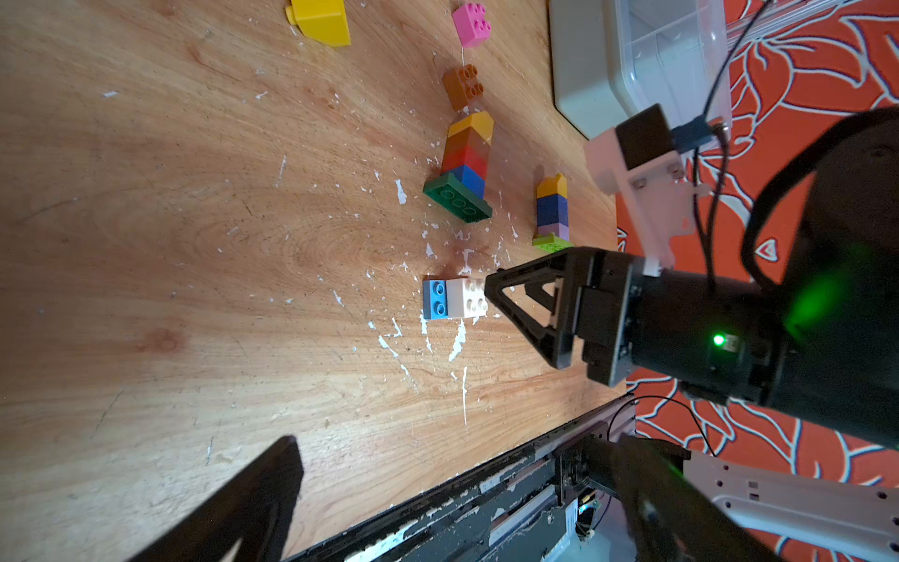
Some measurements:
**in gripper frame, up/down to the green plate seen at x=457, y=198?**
up 15 millimetres

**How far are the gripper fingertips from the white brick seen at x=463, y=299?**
around 205 millimetres

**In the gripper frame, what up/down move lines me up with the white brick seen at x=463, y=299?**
down 68 millimetres

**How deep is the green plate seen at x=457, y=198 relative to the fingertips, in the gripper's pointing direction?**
around 220 millimetres

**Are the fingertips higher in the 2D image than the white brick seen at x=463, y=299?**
no

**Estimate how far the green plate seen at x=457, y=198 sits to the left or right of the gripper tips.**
right 3 millimetres

